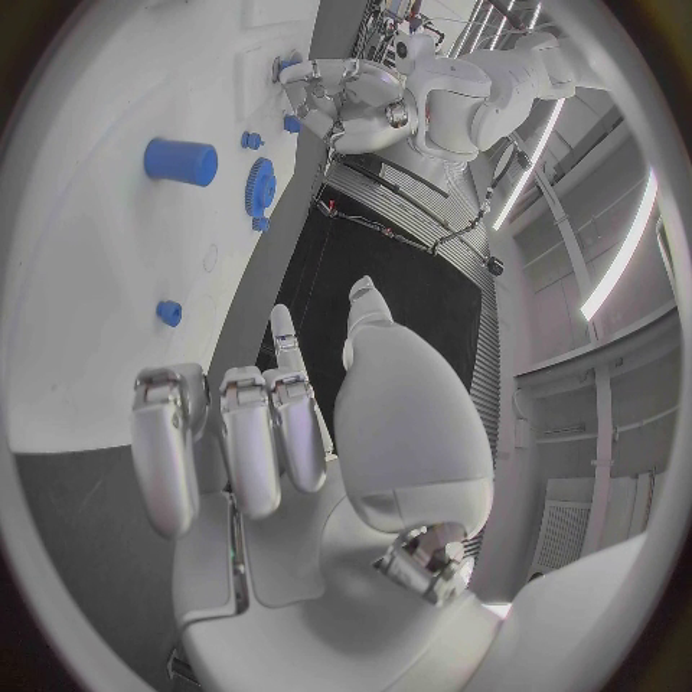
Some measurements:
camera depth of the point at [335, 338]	36.7 in
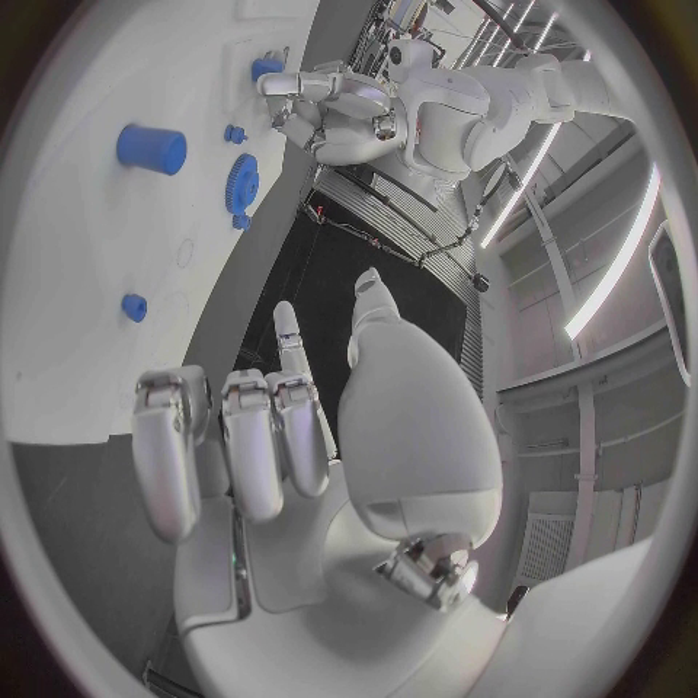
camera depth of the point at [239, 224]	8.4 in
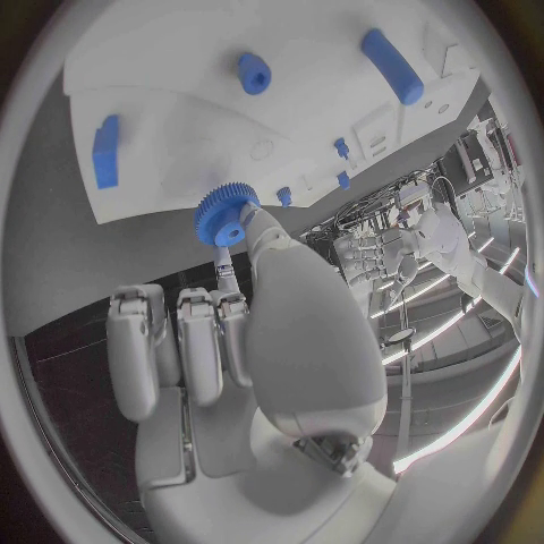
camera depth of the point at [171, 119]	2.5 in
